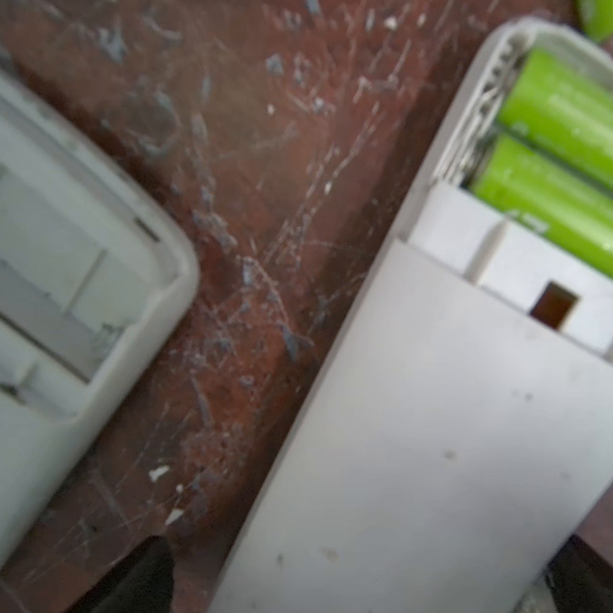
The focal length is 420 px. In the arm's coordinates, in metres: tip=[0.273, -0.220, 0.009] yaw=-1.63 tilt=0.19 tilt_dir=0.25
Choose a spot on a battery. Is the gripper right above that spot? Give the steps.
Battery: pixel (561, 113)
Where the gripper would land: (359, 563)
Gap right in the image: about 0.029 m
Gap up in the image: about 0.085 m
Image right, in the arm's axes = (cos(yaw), sin(yaw)) = (cos(-1.63), sin(-1.63)) = (-0.059, -0.998)
Image up, in the arm's axes = (-sin(yaw), cos(yaw)) = (0.998, -0.059)
Move = gap right * image right + gap up * image up = 0.029 * (-0.059, -0.998) + 0.085 * (0.998, -0.059) = (0.083, -0.034) m
Goal = tip + move = (0.273, -0.220) + (0.083, -0.034) = (0.356, -0.254) m
Length of the move = sqrt(0.083^2 + (-0.034)^2) = 0.090 m
Lined up (within 0.02 m)? 0.090 >= 0.02, so no
